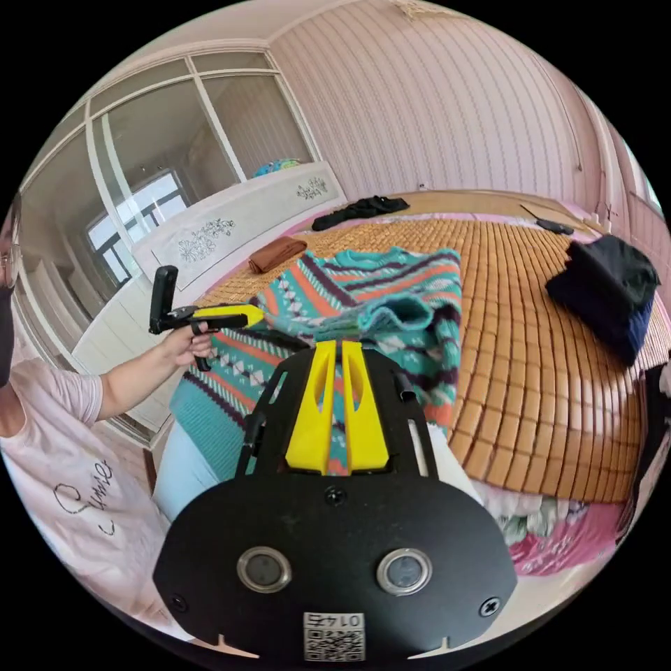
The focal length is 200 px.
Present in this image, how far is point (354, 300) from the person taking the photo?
35.0cm

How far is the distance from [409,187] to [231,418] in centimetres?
205.7

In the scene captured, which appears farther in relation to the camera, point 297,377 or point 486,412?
point 486,412

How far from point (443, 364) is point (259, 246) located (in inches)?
57.27

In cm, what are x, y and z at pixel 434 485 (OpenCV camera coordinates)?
(2.9, 4.1, 4.4)

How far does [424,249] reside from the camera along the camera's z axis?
1.582 ft

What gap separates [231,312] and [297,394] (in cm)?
26.3

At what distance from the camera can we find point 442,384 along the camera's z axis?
7.25 inches

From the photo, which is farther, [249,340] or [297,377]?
[249,340]

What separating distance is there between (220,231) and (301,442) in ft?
4.783

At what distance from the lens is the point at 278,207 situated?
4.231ft

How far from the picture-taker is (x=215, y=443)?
0.264m

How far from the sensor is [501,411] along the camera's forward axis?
0.551ft

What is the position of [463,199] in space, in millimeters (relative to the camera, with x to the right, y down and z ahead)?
(768, -864, 846)

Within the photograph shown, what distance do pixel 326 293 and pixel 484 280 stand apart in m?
0.331

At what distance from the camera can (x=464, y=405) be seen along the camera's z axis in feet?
0.634

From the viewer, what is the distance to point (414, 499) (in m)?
0.041

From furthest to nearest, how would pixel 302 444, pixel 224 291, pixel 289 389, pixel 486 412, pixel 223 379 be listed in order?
pixel 224 291
pixel 223 379
pixel 486 412
pixel 289 389
pixel 302 444

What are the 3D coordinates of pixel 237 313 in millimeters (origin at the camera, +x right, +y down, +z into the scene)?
(-156, -47, 287)

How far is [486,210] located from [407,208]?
444mm

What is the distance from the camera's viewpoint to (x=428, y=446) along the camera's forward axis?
6.1 centimetres

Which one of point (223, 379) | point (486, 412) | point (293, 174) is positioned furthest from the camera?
point (293, 174)
